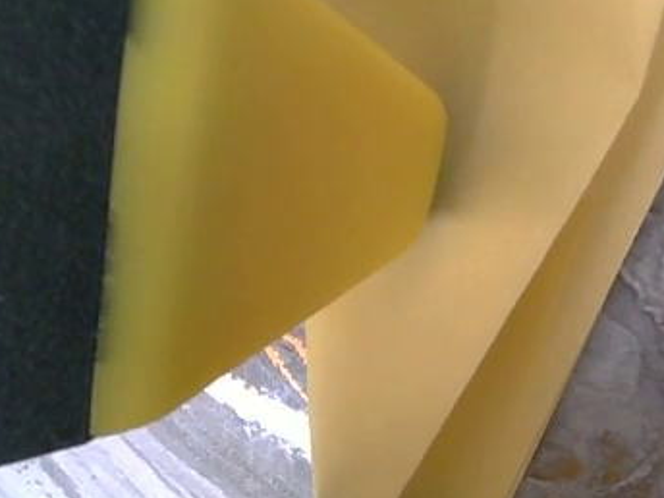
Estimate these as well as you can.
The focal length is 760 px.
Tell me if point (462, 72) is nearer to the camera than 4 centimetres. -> no
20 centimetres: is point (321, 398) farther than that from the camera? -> no
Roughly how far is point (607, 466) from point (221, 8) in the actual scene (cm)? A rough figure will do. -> 7 centimetres
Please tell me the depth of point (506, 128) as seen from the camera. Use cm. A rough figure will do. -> 8 centimetres
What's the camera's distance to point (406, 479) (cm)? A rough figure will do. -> 9 centimetres
